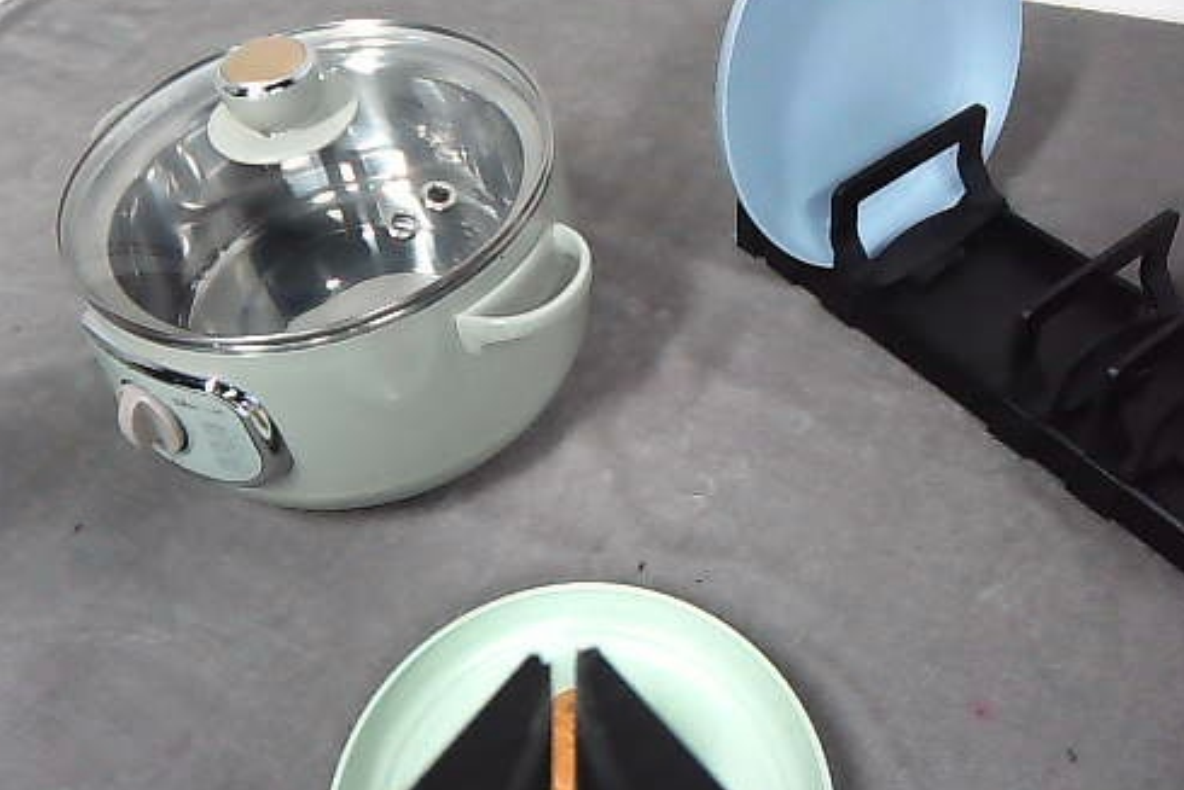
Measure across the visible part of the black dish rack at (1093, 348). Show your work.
Actual span: about 12.3 cm
Endpoints: (1017, 450), (1170, 247)
Span in the image = sqrt((1170 - 1017)^2 + (450 - 247)^2) = 254 px
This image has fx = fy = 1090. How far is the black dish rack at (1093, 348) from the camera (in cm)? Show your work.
Depth = focal length * actual span / span in the image = 1090 * 12.3 / 254 = 52.8 cm
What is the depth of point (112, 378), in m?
0.520
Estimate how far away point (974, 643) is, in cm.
47.6
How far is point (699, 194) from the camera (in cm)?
68.6
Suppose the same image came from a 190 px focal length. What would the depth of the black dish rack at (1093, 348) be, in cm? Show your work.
Depth = focal length * actual span / span in the image = 190 * 12.3 / 254 = 9.2 cm
